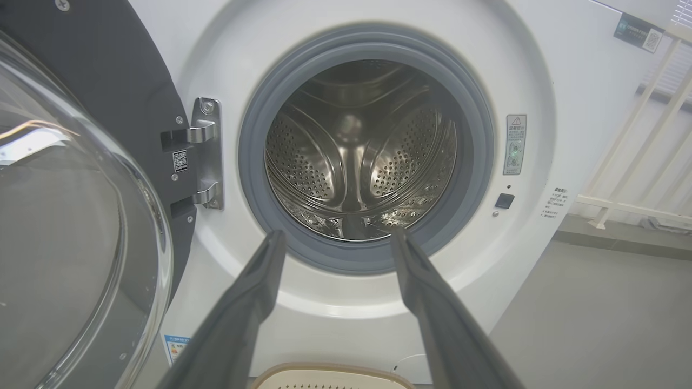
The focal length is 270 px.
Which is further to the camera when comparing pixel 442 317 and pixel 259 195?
pixel 259 195

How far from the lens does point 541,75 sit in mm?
281

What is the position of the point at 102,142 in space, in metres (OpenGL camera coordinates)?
(-0.125, 0.023, -0.134)

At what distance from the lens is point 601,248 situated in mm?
1209

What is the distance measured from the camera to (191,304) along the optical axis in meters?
0.39

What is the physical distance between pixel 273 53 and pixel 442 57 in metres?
0.17

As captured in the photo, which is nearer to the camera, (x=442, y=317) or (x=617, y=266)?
(x=442, y=317)

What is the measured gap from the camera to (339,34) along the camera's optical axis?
259 millimetres

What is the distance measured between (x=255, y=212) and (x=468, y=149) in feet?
0.92

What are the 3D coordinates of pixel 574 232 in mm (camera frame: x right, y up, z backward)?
(1058, -208, -1200)

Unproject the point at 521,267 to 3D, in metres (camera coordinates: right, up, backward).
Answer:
(0.269, -0.122, -0.402)

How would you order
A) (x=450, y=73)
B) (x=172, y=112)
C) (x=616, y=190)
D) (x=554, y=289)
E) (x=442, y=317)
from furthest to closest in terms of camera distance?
(x=616, y=190) > (x=554, y=289) > (x=450, y=73) > (x=172, y=112) > (x=442, y=317)

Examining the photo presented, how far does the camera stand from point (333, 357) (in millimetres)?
475

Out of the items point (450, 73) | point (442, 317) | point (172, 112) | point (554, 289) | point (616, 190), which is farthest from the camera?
point (616, 190)

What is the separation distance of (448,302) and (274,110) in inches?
10.27

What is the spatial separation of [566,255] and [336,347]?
118.4 centimetres

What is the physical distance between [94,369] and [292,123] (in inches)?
18.61

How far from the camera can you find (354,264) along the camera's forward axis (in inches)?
15.85

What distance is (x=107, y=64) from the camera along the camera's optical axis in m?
0.16

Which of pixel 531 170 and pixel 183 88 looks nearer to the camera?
pixel 183 88

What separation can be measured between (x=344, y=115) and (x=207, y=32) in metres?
0.37

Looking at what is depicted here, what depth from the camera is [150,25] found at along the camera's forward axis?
0.23m

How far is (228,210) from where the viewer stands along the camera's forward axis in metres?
0.34
